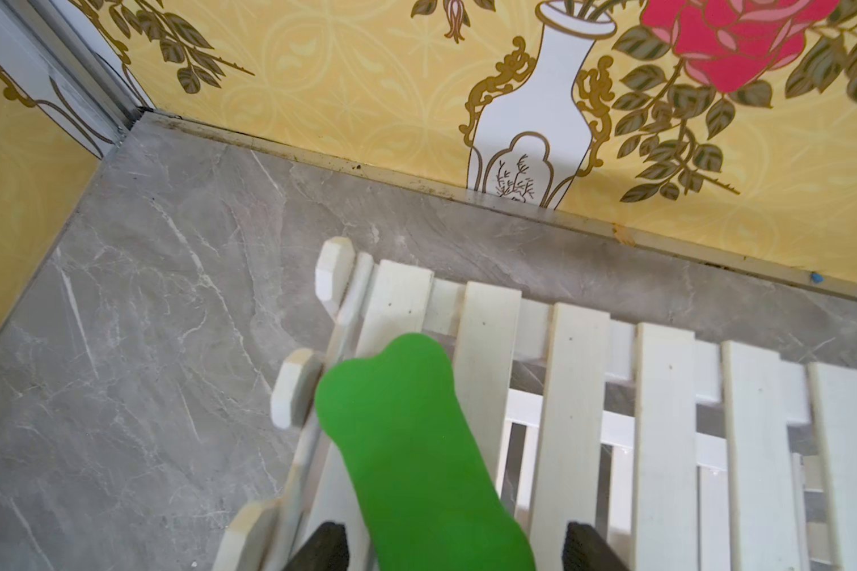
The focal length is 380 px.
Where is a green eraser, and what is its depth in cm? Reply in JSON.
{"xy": [408, 471], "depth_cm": 9.9}
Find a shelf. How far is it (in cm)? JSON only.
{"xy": [662, 413], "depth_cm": 12.8}
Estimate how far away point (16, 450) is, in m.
0.364
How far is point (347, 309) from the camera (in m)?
0.127
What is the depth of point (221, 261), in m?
0.437
